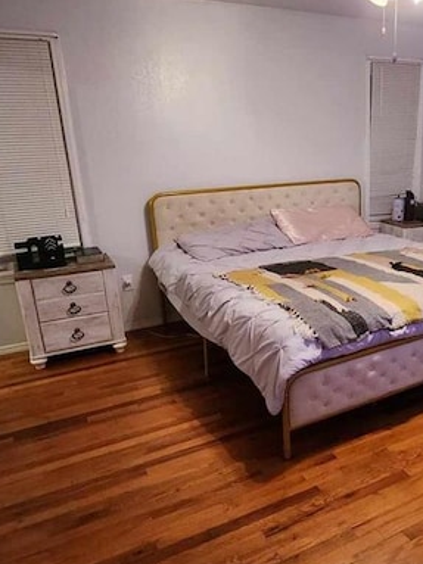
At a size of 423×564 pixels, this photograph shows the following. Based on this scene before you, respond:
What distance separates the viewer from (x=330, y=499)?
2.06 meters

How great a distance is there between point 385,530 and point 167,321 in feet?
9.07

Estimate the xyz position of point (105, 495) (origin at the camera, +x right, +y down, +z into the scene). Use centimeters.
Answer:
(-44, 96, 230)

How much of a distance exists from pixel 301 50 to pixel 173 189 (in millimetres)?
1628

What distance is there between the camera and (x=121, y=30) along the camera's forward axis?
3844mm

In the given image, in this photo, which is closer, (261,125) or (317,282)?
(317,282)

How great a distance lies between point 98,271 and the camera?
3.64 m

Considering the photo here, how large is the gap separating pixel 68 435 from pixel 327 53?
12.1ft

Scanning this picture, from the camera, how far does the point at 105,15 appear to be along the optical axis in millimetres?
3795

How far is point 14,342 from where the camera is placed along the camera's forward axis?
399 cm

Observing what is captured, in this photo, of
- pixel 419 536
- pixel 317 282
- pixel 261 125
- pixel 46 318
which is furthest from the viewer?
pixel 261 125

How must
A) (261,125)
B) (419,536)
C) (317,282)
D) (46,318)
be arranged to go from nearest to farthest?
(419,536), (317,282), (46,318), (261,125)

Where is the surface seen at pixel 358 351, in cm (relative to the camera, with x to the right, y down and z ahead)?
(75, 35, 238)

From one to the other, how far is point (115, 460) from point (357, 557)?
1.28m

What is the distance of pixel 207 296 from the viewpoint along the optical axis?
9.84ft

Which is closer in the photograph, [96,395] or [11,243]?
[96,395]

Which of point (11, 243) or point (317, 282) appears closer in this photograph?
point (317, 282)

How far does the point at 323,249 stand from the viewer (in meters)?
3.80

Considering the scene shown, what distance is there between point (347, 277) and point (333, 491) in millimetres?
1347

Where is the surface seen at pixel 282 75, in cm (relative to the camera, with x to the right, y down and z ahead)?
(64, -173, 429)

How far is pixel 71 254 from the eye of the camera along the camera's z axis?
3912mm

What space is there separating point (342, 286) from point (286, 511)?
130cm

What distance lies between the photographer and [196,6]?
12.9 ft
